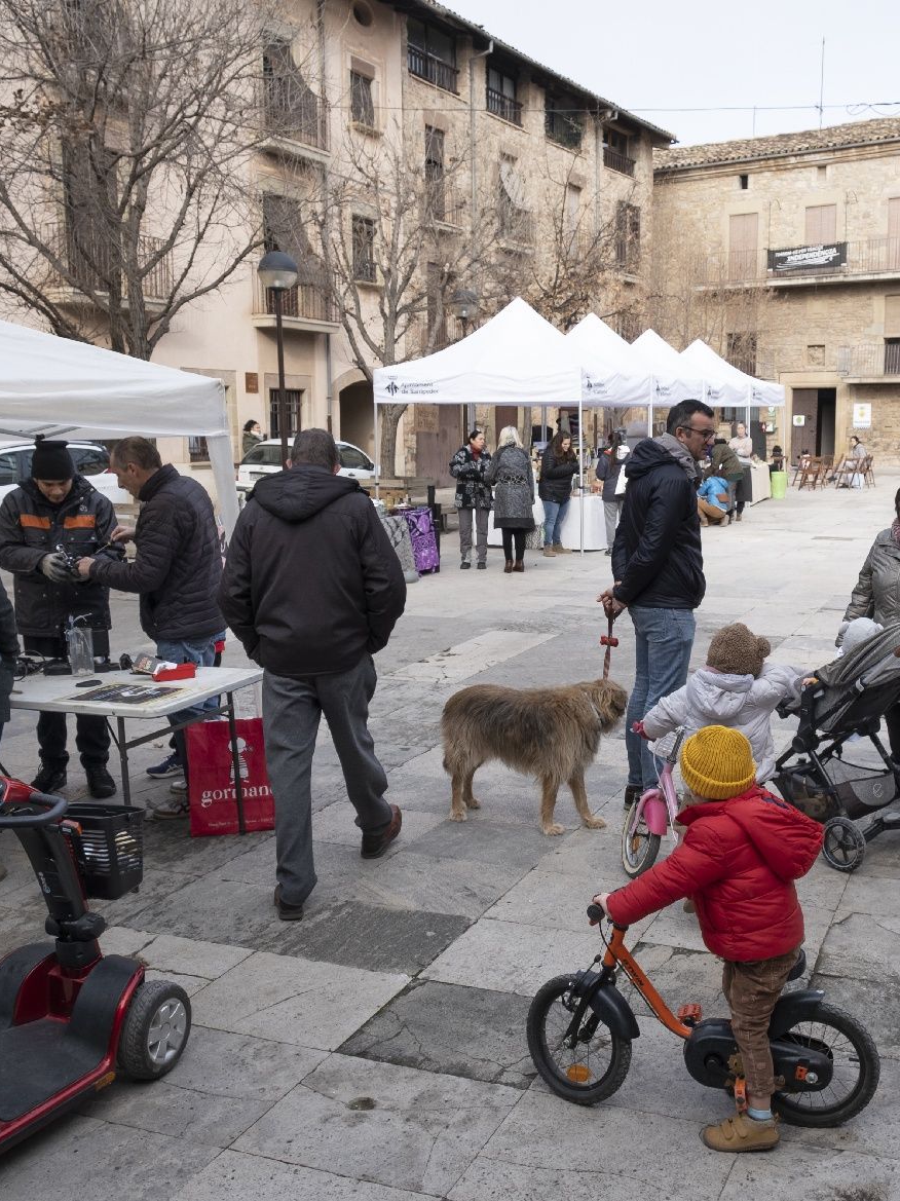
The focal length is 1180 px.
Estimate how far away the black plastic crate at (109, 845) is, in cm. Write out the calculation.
Edge pixels: (103, 804), (103, 899)
Physical span ~ 26.5 cm
Span in the image = 899 - 804 = 95 px
Depth = focal length * physical span / span in the image = 1180 * 26.5 / 95 = 329.2 cm
